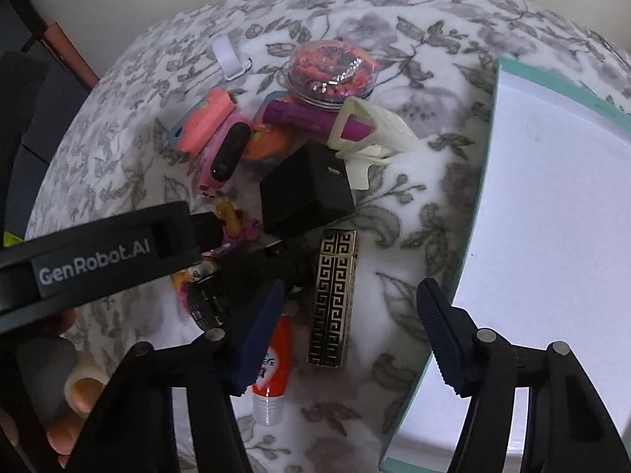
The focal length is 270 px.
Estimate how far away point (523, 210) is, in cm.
15.2
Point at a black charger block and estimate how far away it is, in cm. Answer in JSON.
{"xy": [307, 192], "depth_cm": 13.7}
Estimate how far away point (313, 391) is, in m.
0.14
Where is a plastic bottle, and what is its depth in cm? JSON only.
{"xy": [270, 386], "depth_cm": 12.5}
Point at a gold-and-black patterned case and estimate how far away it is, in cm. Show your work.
Location: (336, 256)
Opposite edges: (315, 295), (352, 299)
Apparent size = sqrt((352 - 315)^2 + (299 - 295)^2) = 37 px
Actual size: about 2.0 cm
Depth = focal length * actual size / apparent size = 270 * 2.0 / 37 = 14.6 cm
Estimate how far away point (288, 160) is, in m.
0.15
